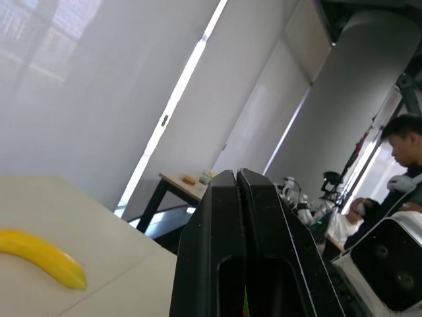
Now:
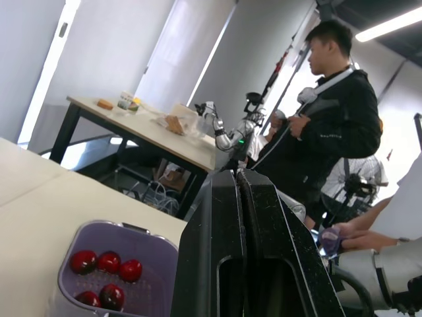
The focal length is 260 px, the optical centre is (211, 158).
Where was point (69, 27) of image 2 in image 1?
[169, 118]
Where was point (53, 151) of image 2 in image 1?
[141, 220]
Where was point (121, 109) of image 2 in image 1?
[202, 184]
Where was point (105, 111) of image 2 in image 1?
[188, 187]
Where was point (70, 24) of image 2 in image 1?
[170, 116]
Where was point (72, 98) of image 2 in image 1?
[163, 175]
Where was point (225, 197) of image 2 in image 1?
on the gripper
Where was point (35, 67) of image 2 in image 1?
[139, 150]
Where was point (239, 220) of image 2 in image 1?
on the gripper
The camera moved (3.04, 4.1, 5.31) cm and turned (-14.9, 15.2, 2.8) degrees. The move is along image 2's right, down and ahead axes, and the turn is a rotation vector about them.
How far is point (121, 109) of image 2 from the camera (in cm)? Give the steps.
In image 1: (202, 184)
Lens distortion: small
Corrected for the turn = (202, 184) rotated by (14.9, -15.2, -2.8) degrees = (130, 117)
Parallax in x = 130 - 121 = 9 px, too small to triangulate
Depth by eye: about 146.4 cm
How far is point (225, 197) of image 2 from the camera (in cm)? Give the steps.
In image 1: it moves with the camera, so can't triangulate
Depth by eye: about 7.2 cm
